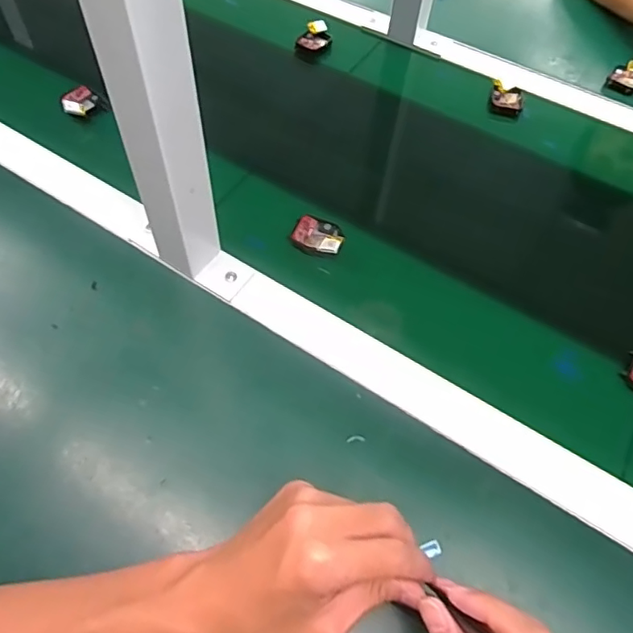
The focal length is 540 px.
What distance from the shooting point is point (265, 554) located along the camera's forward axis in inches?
12.48

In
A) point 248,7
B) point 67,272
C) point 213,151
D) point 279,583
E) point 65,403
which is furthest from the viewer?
point 213,151

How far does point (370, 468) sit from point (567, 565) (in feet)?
0.452

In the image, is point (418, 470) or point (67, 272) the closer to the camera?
point (418, 470)

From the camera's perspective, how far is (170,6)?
0.901ft

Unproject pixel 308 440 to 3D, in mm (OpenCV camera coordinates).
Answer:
(-6, 87, 417)

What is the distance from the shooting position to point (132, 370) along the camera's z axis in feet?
1.428

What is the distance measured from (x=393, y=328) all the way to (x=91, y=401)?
248 mm

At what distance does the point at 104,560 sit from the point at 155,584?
68mm

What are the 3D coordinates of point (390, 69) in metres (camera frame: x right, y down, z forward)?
(0.102, -0.338, 0.688)

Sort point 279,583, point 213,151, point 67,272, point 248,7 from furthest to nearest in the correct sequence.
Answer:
point 213,151 > point 248,7 > point 67,272 > point 279,583

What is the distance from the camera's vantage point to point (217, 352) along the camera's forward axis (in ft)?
1.469

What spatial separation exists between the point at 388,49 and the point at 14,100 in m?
0.454

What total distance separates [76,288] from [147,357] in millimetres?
91

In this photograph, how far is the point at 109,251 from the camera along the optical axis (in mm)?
475

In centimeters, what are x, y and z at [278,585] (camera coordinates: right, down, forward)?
(-2.0, 13.5, 30.4)

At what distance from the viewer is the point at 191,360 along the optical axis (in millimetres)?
443

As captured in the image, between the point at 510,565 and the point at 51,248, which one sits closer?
the point at 510,565

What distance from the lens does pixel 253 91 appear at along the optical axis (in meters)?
0.770

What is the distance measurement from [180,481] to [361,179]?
1.946ft

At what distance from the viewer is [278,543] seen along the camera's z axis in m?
0.314

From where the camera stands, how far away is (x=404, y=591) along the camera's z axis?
1.099 feet

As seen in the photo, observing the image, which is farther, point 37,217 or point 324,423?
point 37,217
